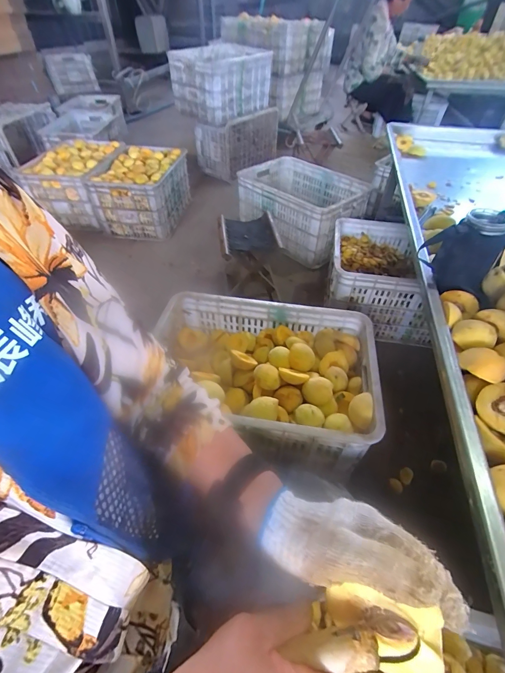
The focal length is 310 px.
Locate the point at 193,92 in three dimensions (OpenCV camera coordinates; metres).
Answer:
(-0.298, -1.224, 1.543)

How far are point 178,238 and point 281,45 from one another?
1.424 m

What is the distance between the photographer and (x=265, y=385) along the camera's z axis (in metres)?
0.698

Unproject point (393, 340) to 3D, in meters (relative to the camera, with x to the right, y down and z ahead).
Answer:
(0.503, 0.016, 1.101)

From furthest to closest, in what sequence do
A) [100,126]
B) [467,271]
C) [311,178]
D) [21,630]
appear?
[100,126]
[311,178]
[467,271]
[21,630]

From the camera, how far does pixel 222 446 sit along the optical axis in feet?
0.941

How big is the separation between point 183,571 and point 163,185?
146.4 centimetres

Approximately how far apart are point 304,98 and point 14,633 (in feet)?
8.624

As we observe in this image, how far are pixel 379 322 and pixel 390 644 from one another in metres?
0.954

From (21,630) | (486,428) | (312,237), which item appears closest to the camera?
(21,630)

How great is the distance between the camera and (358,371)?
0.772 metres

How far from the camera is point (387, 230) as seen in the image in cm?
115.3

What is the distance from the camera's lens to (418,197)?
0.915 metres

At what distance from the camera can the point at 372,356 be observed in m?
0.734

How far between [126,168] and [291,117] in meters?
1.307

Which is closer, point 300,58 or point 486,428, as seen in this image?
point 486,428

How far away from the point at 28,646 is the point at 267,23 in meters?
2.815

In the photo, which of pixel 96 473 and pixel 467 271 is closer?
pixel 96 473

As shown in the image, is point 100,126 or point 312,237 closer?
point 312,237

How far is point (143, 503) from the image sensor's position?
0.866 feet

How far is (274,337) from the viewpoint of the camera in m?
0.815

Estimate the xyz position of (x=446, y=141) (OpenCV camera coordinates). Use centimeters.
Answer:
(86.2, -86.6, 136.8)

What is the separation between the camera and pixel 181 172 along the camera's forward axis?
1542 mm
